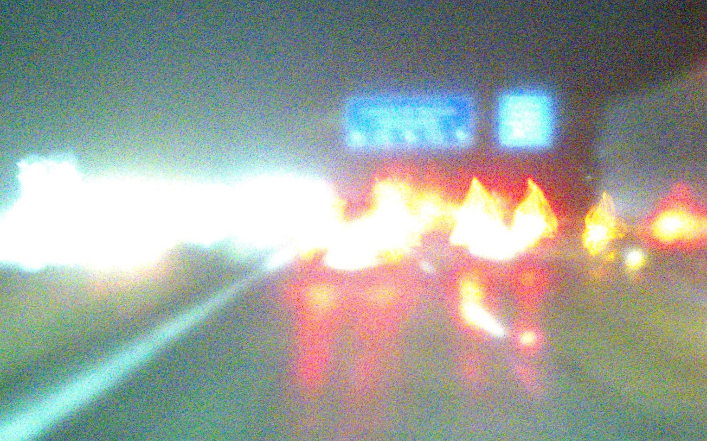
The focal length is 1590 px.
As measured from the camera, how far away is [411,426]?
437 inches

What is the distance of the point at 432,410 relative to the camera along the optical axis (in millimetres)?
11868

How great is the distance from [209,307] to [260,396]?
10.5 meters

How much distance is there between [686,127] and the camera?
82.3ft

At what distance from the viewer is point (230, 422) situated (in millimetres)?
11185

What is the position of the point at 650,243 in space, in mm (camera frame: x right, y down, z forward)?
(6667, 512, 35585)

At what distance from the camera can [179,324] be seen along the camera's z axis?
20.1 metres

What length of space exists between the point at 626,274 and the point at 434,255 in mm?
7355

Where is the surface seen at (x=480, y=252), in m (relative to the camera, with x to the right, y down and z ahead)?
(3.16, 0.79, 39.57)

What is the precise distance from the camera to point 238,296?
2690 centimetres

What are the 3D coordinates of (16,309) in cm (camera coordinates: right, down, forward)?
(-319, 83, 1511)

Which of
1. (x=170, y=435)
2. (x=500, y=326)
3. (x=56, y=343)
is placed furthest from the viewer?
(x=500, y=326)

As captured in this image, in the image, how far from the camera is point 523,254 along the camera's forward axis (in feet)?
129

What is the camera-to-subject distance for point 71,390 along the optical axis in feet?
42.6

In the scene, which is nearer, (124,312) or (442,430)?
(442,430)

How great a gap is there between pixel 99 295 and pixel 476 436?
9929mm

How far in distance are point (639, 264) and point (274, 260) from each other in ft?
32.8

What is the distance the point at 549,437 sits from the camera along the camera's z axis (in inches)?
422

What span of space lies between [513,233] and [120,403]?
27633 mm

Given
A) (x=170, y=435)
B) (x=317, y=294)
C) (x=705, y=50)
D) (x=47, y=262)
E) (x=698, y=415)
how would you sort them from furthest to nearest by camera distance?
(x=317, y=294), (x=705, y=50), (x=47, y=262), (x=698, y=415), (x=170, y=435)

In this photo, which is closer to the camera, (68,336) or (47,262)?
(68,336)

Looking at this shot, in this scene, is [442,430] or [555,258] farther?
[555,258]

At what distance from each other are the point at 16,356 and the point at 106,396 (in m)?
2.13
